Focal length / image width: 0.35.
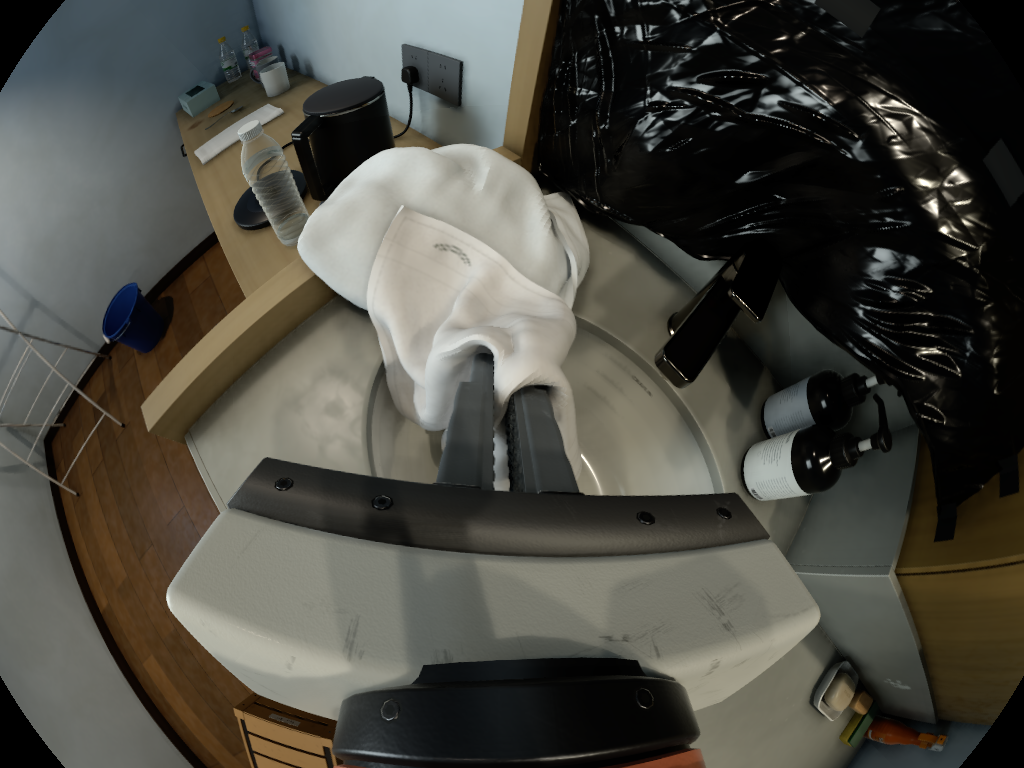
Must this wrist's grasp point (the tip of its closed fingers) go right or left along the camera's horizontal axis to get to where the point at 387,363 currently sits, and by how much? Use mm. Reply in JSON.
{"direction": "left", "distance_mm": 118}

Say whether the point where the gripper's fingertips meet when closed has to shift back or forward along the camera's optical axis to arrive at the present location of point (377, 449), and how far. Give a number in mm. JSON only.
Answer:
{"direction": "forward", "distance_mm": 148}

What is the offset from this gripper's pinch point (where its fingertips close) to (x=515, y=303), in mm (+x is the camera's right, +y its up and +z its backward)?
(11, 64, -96)

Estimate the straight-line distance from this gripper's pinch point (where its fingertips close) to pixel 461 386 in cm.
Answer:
5.6

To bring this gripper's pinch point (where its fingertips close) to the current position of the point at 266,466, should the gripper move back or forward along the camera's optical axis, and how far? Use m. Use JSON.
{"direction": "back", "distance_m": 0.138}

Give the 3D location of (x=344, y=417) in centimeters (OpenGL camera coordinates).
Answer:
(-16.4, -3.3, -32.1)

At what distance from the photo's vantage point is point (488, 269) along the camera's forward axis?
32.0 cm

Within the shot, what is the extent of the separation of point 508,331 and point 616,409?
12.91 inches

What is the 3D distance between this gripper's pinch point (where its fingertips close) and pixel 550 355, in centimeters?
5.1

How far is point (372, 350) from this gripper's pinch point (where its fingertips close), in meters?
0.197

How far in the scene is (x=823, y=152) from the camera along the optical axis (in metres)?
0.151

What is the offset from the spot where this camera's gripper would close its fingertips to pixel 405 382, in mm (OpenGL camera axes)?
(-105, -4, -157)

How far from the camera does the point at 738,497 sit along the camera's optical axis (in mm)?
82

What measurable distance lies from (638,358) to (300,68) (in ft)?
4.433

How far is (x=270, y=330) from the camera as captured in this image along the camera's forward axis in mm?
314

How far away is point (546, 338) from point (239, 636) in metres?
0.164

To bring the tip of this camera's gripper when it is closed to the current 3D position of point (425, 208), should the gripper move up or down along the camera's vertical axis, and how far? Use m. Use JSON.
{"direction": "up", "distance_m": 0.172}

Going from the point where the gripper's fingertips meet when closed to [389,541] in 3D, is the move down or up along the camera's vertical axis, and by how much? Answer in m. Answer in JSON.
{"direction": "down", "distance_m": 0.035}

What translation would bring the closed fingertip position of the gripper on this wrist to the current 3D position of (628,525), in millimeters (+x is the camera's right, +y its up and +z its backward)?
(33, -37, 137)

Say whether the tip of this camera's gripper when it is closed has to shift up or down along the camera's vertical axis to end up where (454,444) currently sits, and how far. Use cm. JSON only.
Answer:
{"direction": "down", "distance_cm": 2.5}
